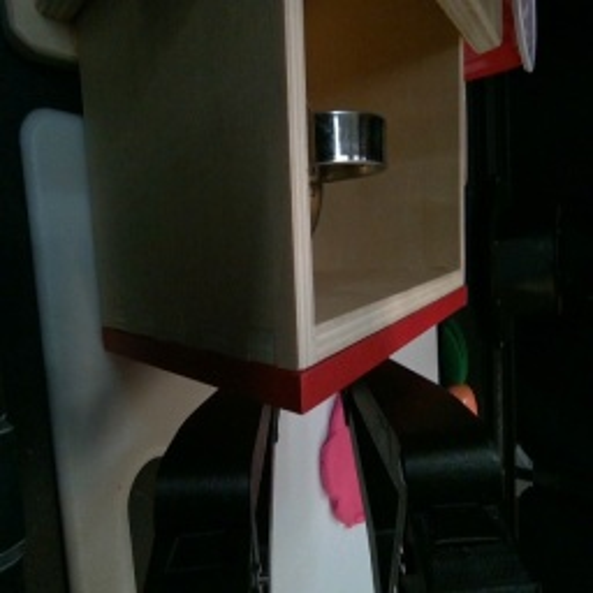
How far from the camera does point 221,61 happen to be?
3.04 inches

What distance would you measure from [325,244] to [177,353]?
9.0cm

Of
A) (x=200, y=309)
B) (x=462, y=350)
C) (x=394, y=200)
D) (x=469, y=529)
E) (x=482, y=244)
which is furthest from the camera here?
(x=482, y=244)

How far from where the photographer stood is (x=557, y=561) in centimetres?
69.6

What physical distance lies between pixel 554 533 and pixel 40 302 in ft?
2.910

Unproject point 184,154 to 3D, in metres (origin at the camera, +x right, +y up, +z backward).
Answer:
(-0.028, 0.027, -0.088)

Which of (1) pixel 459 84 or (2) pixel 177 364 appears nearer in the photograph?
(2) pixel 177 364

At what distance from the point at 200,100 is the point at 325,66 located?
0.100m

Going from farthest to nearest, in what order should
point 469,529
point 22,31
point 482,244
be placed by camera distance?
point 482,244, point 22,31, point 469,529

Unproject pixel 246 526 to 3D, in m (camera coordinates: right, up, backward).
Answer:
(-0.011, -0.034, -0.073)

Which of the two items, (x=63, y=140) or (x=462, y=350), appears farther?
(x=462, y=350)

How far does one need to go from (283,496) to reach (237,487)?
14.2 cm

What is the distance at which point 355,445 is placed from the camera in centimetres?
12.0

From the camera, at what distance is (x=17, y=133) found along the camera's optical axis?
0.371 feet

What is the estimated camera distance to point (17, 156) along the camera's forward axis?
0.113 meters

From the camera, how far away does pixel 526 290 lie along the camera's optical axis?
0.514 meters

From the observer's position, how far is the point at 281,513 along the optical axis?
7.98 inches

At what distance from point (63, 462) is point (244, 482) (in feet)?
0.263

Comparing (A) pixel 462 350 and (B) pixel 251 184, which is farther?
(A) pixel 462 350

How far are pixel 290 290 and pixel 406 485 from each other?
0.040 meters

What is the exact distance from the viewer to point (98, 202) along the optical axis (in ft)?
0.393

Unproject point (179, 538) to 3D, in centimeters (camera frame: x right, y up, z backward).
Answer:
(-2.3, -3.4, -7.0)

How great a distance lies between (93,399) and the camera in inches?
4.96
